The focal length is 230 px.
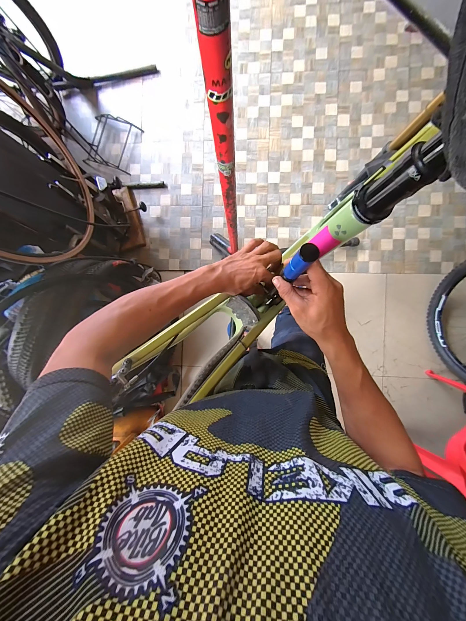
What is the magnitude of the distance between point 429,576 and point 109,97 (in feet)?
6.950

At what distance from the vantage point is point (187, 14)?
1.325m

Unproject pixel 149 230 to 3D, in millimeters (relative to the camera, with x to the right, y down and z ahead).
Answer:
(-507, -488, 1390)

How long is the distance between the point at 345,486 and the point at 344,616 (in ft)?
0.294

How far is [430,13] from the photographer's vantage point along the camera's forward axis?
0.119 meters

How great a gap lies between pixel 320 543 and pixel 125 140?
1.826 meters

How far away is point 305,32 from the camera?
130.4cm

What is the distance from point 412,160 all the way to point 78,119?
1926 mm

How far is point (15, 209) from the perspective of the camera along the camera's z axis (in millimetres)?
944

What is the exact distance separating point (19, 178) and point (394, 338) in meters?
2.008

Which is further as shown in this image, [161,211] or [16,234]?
[161,211]

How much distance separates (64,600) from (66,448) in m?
0.098

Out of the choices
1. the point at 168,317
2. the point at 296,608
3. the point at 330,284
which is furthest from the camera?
the point at 168,317

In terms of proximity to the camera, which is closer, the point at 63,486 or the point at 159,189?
the point at 63,486

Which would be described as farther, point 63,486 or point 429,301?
point 429,301

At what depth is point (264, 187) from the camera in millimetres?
1347

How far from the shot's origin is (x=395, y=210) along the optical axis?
4.293 feet

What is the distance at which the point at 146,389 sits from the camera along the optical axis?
1106mm

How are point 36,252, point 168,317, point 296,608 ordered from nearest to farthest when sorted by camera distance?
point 296,608 → point 168,317 → point 36,252

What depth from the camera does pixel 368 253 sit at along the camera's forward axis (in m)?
1.313

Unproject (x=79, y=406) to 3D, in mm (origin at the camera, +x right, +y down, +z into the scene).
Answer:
(-161, 100, 240)

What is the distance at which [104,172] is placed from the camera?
1.383 metres

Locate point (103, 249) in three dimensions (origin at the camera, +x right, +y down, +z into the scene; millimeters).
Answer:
(-723, -340, 1275)
